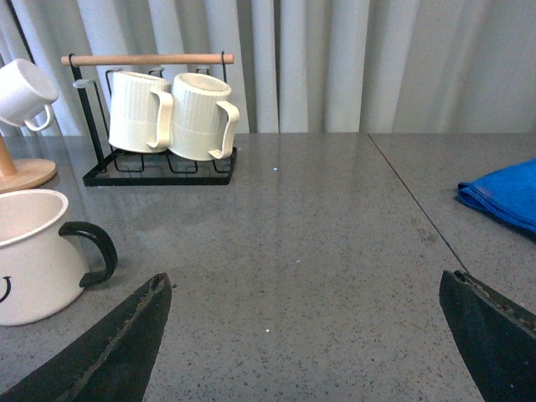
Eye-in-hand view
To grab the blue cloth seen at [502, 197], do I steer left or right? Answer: right
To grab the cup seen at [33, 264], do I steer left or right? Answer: left
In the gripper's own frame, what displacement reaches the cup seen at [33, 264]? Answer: 19.1 cm to the left; 9.9 cm down; 12.3 cm forward
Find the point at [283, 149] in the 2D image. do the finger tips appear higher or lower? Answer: lower
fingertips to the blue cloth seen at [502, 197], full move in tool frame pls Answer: 29.4 cm to the right; 13.5 cm down; 30.0 cm forward
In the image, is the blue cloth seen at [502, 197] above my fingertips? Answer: yes
